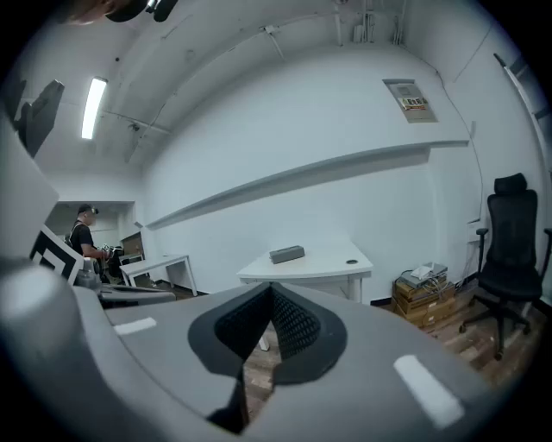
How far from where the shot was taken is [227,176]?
1405 millimetres

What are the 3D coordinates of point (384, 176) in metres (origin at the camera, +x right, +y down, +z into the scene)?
(1.038, -0.385, 0.959)

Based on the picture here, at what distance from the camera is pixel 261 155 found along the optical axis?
4.051 ft

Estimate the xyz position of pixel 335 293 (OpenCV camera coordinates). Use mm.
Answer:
(642, 770, 1151)

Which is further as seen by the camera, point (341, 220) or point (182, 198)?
point (182, 198)

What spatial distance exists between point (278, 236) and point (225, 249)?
2.569 feet

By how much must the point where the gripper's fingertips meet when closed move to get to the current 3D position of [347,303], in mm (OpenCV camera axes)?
(52, -2, -43)

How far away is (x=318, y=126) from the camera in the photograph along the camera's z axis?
100.9cm

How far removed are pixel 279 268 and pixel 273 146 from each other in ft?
3.591

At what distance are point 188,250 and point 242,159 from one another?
180.4cm

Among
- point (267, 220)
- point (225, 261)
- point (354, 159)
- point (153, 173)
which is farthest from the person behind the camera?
point (153, 173)

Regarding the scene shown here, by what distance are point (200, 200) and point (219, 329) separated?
5.996 ft

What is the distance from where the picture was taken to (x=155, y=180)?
7.085ft

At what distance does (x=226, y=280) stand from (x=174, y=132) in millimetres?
2818

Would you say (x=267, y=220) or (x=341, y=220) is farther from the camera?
(x=267, y=220)

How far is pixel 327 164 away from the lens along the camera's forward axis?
112.9cm

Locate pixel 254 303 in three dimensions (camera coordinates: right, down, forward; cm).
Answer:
(-1.1, 5.6, 7.6)

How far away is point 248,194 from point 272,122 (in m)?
0.836

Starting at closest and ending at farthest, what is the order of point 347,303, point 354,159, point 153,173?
point 347,303
point 354,159
point 153,173

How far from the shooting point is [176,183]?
1818mm

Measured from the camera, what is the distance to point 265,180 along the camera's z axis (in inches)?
52.59

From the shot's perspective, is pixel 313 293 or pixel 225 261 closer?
pixel 313 293

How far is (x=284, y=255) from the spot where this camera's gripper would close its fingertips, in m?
0.855

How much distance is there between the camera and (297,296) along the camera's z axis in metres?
0.076

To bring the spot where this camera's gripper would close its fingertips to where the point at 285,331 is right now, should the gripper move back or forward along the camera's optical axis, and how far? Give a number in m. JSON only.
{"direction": "back", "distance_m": 0.037}

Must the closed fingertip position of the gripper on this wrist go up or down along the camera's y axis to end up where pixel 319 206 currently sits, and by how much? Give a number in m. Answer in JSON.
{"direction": "up", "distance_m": 0.161}

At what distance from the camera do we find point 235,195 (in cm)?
156.3
